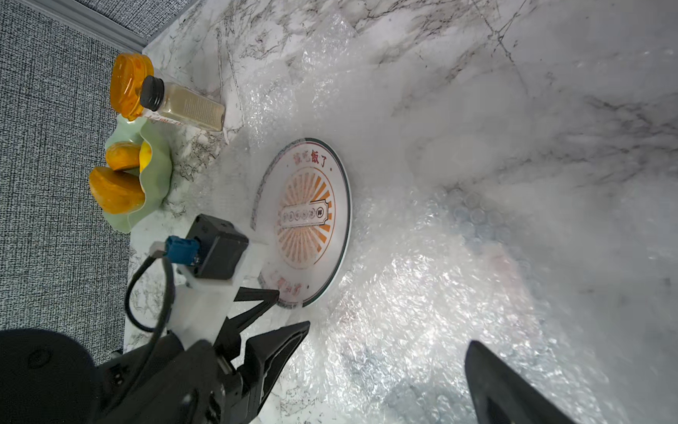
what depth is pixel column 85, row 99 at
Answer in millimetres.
613
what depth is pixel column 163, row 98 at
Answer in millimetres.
372
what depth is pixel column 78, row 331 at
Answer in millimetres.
594
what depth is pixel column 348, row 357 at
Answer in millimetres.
275
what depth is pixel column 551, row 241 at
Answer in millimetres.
191
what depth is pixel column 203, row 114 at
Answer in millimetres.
411
